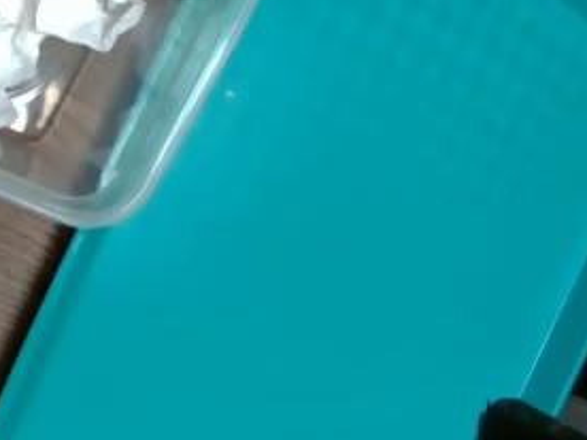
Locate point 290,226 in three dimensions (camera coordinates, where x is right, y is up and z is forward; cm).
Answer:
(-0.3, -0.3, 33.6)

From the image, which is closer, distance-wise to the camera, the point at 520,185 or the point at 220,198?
the point at 220,198

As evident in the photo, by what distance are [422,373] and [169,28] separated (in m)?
0.241

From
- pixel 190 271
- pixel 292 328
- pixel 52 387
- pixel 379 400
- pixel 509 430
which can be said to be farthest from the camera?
pixel 379 400

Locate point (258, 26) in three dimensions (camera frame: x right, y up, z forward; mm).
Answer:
(-16, 86, 307)

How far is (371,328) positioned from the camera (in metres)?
0.372

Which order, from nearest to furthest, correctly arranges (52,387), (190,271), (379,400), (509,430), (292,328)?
(509,430), (52,387), (190,271), (292,328), (379,400)

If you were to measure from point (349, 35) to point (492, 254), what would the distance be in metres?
0.149

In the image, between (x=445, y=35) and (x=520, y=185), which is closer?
(x=445, y=35)

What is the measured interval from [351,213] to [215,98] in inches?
3.68

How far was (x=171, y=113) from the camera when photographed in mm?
193

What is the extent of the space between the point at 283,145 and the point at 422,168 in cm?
8.1

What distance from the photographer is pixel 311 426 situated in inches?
14.44

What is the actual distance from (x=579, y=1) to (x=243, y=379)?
0.863 ft

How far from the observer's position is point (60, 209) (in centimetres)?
18.2

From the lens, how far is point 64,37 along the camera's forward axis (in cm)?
23.1

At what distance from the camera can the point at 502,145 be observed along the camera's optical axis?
1.284 feet

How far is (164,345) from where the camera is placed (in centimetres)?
31.5

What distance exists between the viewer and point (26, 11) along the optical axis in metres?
0.237

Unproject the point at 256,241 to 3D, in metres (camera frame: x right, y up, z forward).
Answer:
(-0.019, -0.010, 0.328)

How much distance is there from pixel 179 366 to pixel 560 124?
245 mm

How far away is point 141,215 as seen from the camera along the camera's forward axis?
296 millimetres

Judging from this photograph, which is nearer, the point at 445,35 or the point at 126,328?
the point at 126,328
